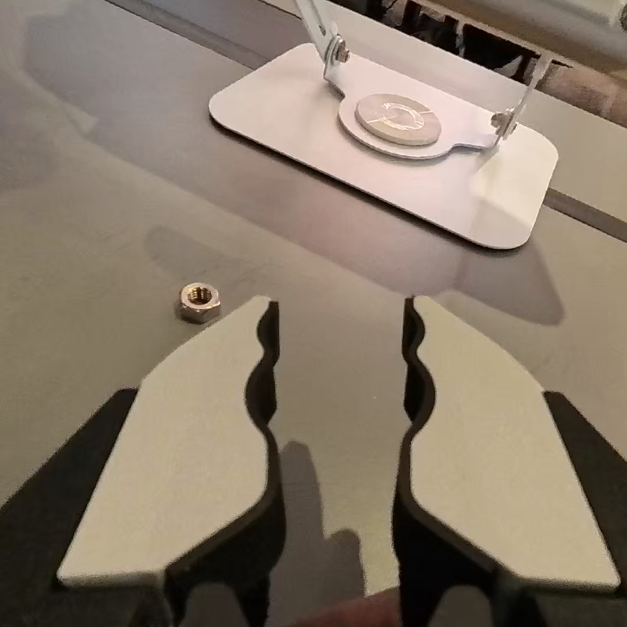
For the loose hex nut at (199, 311) and the white stand at (391, 136), whose distance to the camera is larger? Answer in JSON.
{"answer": "white stand"}
Where along the depth axis is the surface at (86, 564), counting from the camera? I need it in centimeters. Answer in JSON.
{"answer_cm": 6.3}
How far is the loose hex nut at (199, 311) from the surface at (86, 564)? I need it in centimeters. Answer in JSON.
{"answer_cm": 15.6}
